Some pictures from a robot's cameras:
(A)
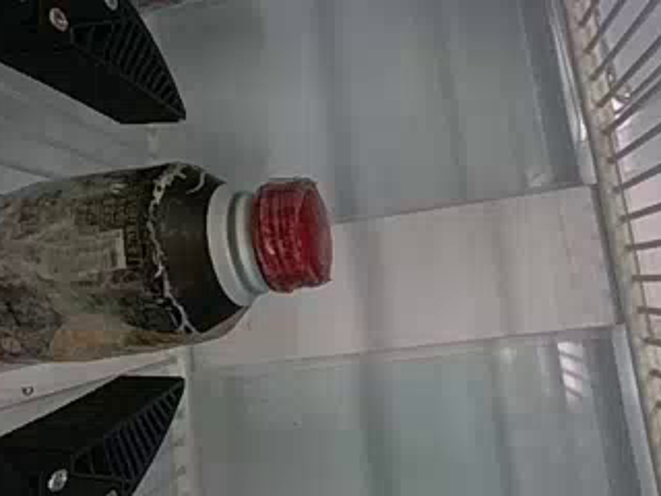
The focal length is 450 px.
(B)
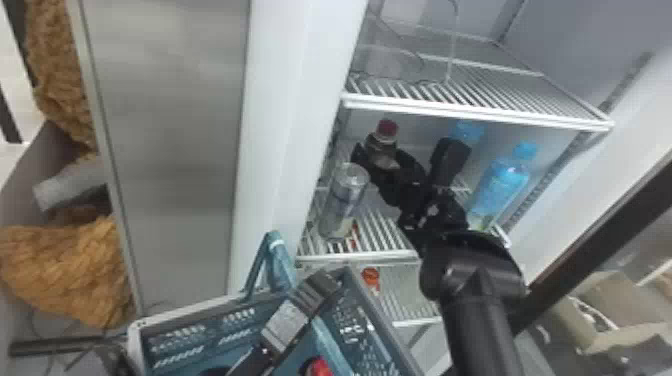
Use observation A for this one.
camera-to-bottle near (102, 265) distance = 14.1 centimetres
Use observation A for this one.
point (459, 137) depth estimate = 29.1 centimetres
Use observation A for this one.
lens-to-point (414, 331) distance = 27.2 centimetres
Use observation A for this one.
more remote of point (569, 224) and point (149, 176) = point (569, 224)
